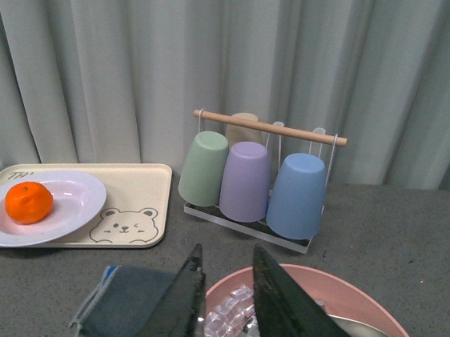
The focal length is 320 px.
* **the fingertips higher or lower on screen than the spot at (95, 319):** higher
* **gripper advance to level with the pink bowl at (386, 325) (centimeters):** 10.7
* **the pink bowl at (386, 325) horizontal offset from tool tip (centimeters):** right by 16.6
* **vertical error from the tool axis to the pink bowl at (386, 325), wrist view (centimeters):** down by 18.7
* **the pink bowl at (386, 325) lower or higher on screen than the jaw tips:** lower
